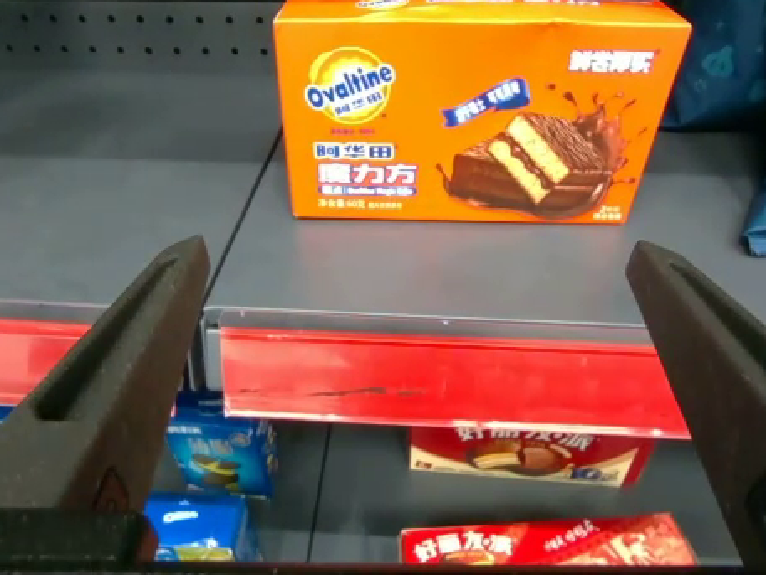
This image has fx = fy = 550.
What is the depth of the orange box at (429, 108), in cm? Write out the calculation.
Real span ≈ 18.2 cm
Edges: (282, 105), (661, 113)
Span in the image = sqrt((661 - 282)^2 + (113 - 105)^2) = 379 px
Depth = focal length * real span / span in the image = 550 * 18.2 / 379 = 26.4 cm
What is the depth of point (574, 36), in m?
0.241
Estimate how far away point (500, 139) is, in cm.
27.3
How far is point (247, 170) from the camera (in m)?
0.339
